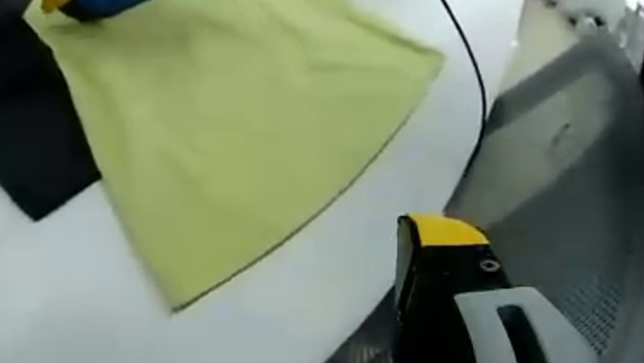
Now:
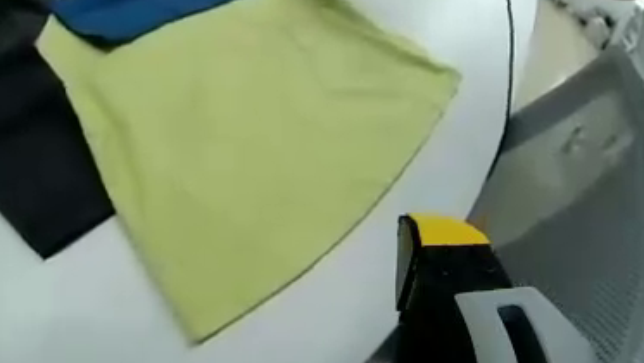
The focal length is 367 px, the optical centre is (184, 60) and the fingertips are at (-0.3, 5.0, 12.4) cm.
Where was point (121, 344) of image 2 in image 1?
[106, 310]
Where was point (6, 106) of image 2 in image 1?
out of view
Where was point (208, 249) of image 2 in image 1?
[190, 215]
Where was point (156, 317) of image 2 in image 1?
[138, 283]
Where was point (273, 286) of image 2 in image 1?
[257, 251]
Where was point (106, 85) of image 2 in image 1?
[91, 57]
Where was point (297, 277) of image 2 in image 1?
[281, 243]
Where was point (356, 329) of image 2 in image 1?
[342, 299]
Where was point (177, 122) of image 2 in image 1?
[161, 92]
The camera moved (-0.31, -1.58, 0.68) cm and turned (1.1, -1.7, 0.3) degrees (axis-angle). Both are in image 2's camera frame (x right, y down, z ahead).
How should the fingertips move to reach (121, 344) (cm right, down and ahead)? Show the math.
Match in image 1: (106, 310)
Lens distortion: too large to triangulate
Depth ≈ 14.5 cm
Right of the camera ≈ -3.2 cm
Down from the camera ≈ 14.6 cm
From the fingertips = (right, down, depth) − fingertips = (-3.2, 14.6, 14.5) − (-0.3, 5.0, 12.4) = (-2.9, 9.6, 2.1) cm
Between the fingers? no
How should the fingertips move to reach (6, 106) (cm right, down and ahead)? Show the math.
Match in image 1: out of view, so can't triangulate
Depth ≈ 24.3 cm
Right of the camera ≈ -12.9 cm
Down from the camera ≈ 3.3 cm
From the fingertips = (right, down, depth) − fingertips = (-12.9, 3.3, 24.3) − (-0.3, 5.0, 12.4) = (-12.6, -1.7, 11.9) cm
Between the fingers? no
